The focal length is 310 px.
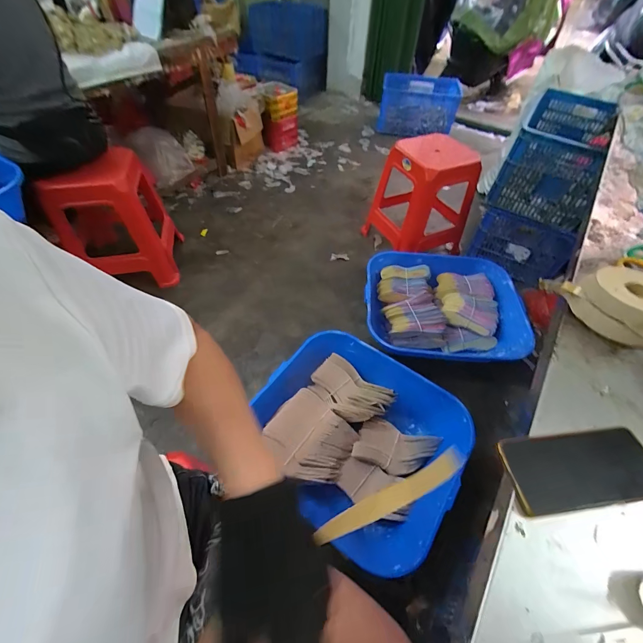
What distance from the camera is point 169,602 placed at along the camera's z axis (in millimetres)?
297

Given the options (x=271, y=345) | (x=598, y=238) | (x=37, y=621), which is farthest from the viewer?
(x=271, y=345)

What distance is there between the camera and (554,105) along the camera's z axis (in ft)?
4.540

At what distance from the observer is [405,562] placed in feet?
2.390

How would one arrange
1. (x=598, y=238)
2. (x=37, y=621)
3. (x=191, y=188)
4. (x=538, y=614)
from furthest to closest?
1. (x=191, y=188)
2. (x=598, y=238)
3. (x=538, y=614)
4. (x=37, y=621)

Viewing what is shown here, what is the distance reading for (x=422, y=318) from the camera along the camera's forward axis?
1226mm

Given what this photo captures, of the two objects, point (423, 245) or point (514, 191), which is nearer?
point (514, 191)

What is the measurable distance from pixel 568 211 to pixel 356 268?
0.890 m

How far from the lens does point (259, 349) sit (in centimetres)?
147.0

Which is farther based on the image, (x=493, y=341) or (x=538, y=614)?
(x=493, y=341)

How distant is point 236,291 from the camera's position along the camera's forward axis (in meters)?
1.554

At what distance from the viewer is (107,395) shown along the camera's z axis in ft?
0.559

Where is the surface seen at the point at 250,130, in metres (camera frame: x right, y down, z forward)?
(-0.473, -1.275, 2.072)

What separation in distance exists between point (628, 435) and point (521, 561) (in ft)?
0.671

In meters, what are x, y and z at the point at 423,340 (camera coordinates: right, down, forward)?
(0.409, 0.078, 1.258)

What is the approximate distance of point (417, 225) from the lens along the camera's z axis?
1.454 m

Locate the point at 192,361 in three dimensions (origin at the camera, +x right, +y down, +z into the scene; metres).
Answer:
(-0.122, 0.038, 0.293)

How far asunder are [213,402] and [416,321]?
1.032 meters

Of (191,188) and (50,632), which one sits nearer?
(50,632)

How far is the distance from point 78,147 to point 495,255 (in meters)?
1.775

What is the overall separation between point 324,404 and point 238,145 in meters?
1.964

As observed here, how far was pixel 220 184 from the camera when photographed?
80.98 inches

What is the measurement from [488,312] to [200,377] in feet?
3.993
